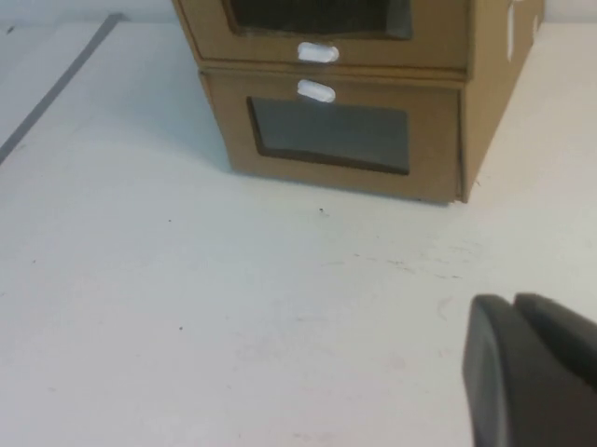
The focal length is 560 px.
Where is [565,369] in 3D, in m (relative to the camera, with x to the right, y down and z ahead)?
(0.034, 0.018, 0.071)

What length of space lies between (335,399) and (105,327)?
0.25 metres

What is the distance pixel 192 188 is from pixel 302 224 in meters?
0.17

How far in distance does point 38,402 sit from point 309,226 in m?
0.31

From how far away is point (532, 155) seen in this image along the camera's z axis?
0.59 m

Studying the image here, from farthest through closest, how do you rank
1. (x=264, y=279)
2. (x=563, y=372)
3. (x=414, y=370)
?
(x=264, y=279) > (x=414, y=370) > (x=563, y=372)

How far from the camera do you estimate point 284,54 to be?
1.683 feet

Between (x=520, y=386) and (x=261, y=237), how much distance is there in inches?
21.34

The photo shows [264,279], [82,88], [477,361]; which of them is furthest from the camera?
[82,88]

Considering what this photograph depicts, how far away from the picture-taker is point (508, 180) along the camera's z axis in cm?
57.0

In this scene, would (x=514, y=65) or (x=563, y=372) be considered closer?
(x=563, y=372)

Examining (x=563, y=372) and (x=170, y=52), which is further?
(x=170, y=52)

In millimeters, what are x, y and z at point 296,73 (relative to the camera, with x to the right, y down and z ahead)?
(5, -145, 521)

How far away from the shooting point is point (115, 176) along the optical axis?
74.0 centimetres

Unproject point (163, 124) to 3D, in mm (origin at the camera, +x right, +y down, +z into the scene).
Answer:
(-179, -149, 796)

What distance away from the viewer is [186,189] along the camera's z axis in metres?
0.69

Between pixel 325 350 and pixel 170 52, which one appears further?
pixel 170 52

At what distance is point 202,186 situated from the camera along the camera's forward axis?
683mm

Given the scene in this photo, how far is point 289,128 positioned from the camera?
588mm

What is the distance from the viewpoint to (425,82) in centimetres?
46.0

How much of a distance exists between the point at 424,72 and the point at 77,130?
57.1cm

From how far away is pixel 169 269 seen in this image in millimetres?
602

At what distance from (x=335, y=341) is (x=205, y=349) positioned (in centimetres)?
12.2
